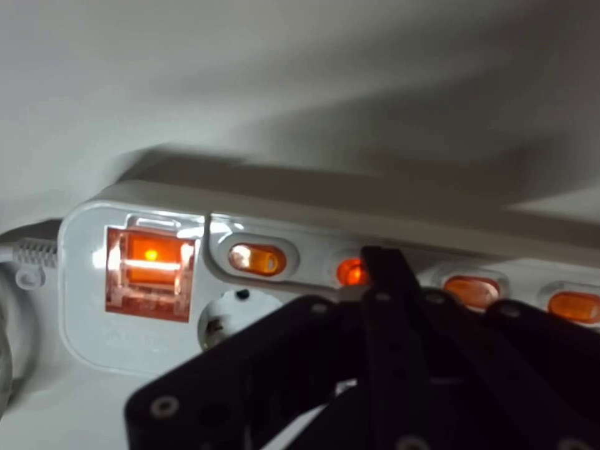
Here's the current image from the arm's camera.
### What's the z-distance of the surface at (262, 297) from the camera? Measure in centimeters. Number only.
17.2

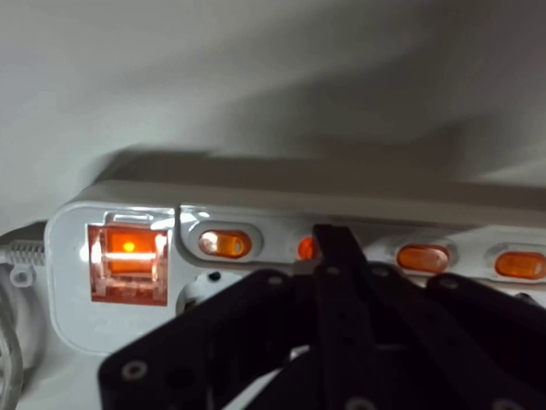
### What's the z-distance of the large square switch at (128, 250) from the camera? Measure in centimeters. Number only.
16.9

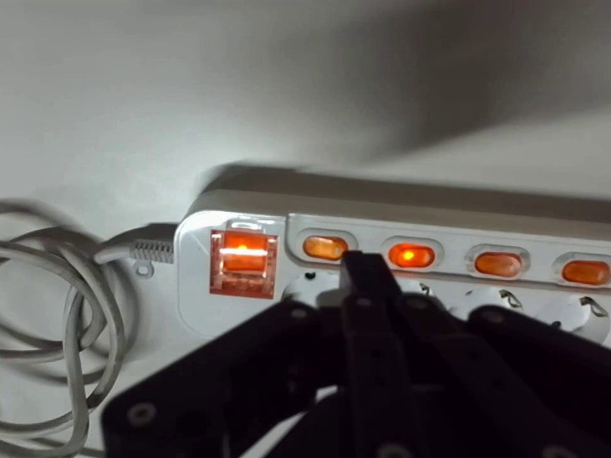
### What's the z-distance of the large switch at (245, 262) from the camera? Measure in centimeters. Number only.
23.3

